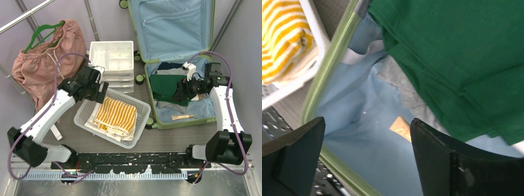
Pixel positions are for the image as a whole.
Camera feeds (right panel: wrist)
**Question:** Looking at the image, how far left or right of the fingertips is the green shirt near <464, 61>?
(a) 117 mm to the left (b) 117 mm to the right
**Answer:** b

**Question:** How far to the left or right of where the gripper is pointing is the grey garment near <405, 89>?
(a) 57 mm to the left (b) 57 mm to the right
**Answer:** b

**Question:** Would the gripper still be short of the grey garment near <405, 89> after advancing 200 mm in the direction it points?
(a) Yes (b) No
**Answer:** b

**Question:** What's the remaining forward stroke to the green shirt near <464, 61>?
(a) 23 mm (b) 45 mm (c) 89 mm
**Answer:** c

